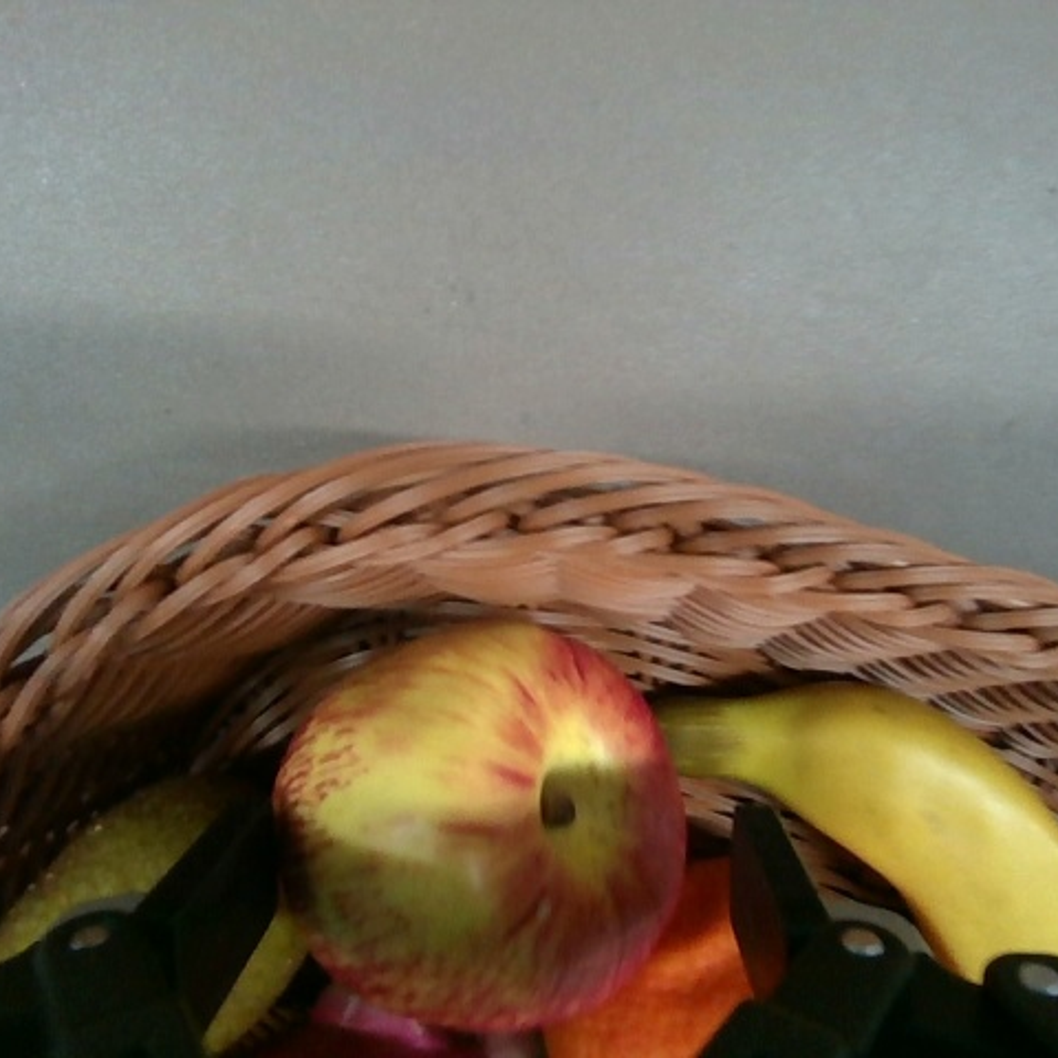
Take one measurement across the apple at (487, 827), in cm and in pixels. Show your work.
Actual span: about 6.8 cm
Edges: (284, 873), (677, 785)
Apparent span = sqrt((677 - 284)^2 + (873 - 785)^2) = 403 px
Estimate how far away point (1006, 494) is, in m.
0.20
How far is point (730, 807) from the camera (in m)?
0.20
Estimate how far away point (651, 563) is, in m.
0.14
